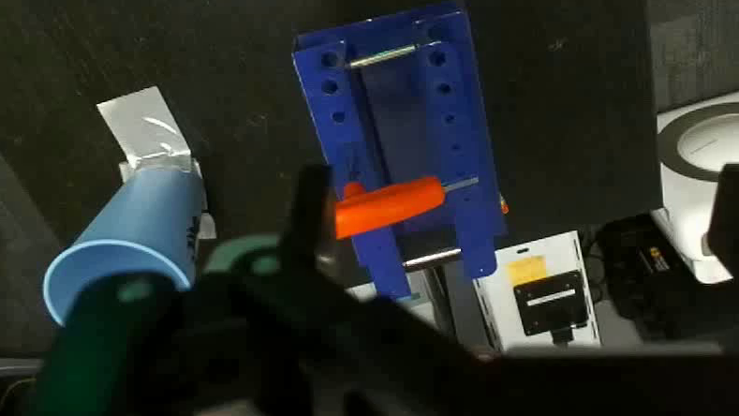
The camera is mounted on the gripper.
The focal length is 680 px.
### How far into the scene is the handle at (391, 204), counting from the camera? [m] A rough figure will do. Just the number.
0.37

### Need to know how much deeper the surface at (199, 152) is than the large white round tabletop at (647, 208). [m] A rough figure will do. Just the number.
not in the image

### Does the surface at (497, 103) sit beyond the 0.3 metres mark from the camera? Write 1 for yes and 0 for no.
1

### What's the straight distance from the surface at (199, 1) over to the surface at (483, 28)? [m] A rough figure will do. Just the number.
0.20

